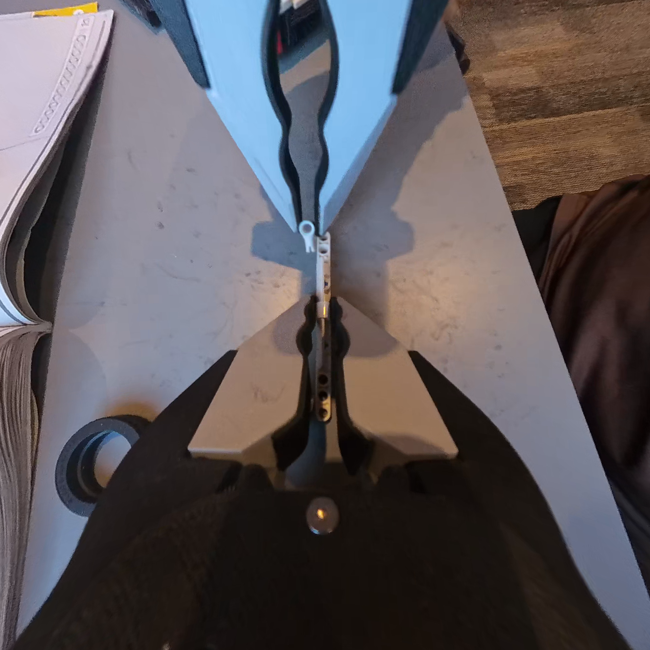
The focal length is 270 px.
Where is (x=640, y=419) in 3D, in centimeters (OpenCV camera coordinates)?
(18.9, 5.7, 16.3)

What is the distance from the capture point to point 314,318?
13.2 centimetres

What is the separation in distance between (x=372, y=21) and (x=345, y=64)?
0.011 meters

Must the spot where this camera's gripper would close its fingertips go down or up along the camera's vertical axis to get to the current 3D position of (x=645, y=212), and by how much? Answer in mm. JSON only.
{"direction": "up", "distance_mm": 63}

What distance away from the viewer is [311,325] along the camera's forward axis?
4.81 inches

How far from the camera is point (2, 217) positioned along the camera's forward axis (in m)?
0.140

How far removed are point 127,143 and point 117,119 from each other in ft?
0.076

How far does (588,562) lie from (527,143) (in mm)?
1292

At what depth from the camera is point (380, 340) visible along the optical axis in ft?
0.328

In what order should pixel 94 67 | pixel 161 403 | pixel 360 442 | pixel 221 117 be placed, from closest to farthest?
pixel 360 442, pixel 221 117, pixel 161 403, pixel 94 67

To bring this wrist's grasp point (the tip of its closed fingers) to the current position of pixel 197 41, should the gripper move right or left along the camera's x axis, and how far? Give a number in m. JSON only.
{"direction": "left", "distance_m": 0.038}

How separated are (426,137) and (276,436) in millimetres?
202

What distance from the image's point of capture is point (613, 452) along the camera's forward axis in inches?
6.96

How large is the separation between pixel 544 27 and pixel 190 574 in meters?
1.854

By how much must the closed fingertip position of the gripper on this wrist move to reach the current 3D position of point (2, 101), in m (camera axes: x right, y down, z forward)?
(-0.227, -0.143, 0.040)

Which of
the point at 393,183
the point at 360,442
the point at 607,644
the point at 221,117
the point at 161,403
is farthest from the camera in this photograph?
the point at 393,183

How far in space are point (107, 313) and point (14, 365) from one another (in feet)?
0.147

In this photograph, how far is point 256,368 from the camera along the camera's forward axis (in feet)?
0.287

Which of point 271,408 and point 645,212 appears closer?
point 271,408

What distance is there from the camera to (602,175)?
936mm

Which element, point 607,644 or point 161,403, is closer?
point 607,644

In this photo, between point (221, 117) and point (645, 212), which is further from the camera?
point (645, 212)

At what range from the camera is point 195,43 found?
81 mm

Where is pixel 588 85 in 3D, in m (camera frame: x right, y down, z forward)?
(0.990, -0.898, 1.024)

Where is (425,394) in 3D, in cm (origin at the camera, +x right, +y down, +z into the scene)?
(2.9, 2.0, 7.9)

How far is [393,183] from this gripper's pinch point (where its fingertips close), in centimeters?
8.8

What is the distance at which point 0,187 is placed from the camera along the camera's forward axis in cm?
15.4
